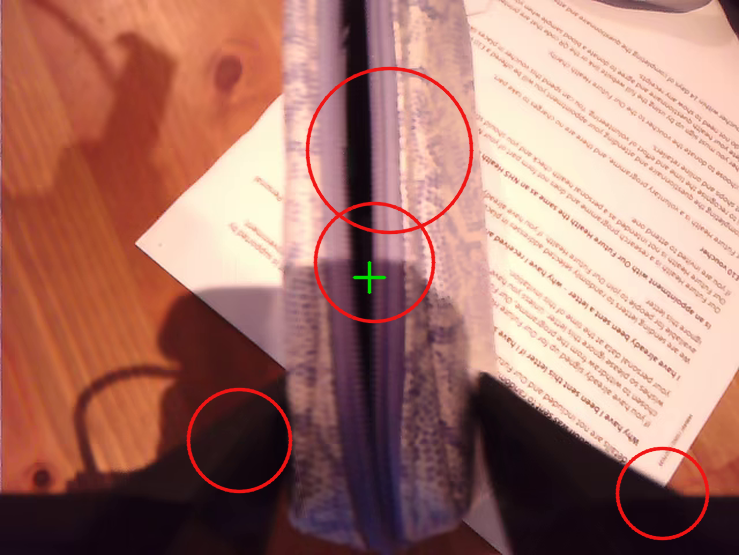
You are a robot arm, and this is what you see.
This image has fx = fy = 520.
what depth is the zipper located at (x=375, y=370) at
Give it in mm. Approx. 107 millimetres
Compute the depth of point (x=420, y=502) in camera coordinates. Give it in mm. Approx. 108 millimetres
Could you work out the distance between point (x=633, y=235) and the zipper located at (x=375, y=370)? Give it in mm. Approx. 151 millimetres
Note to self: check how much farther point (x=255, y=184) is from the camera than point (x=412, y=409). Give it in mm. Approx. 102 millimetres
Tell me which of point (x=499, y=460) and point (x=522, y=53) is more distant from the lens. Point (x=522, y=53)
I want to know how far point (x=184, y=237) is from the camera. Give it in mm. Approx. 200 millimetres
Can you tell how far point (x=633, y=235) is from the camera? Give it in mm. Approx. 211 millimetres
